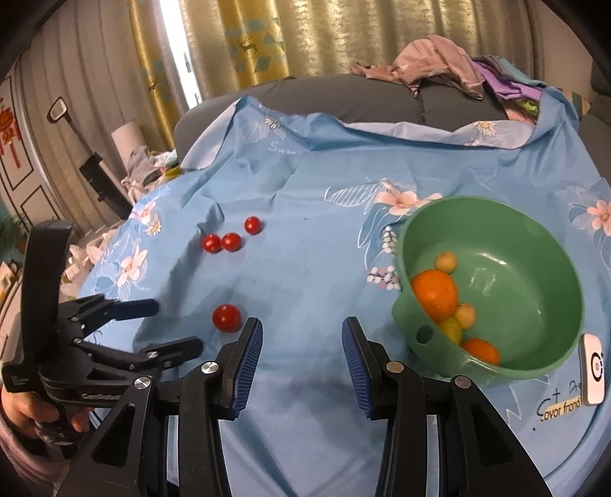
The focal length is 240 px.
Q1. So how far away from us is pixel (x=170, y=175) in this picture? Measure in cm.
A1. 68.8cm

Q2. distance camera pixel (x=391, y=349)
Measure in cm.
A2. 16.5cm

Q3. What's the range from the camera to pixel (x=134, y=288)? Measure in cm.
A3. 31.0cm

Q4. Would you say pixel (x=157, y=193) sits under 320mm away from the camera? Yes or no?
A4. no

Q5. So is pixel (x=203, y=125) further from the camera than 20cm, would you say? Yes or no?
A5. yes

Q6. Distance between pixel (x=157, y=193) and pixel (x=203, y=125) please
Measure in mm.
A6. 254mm

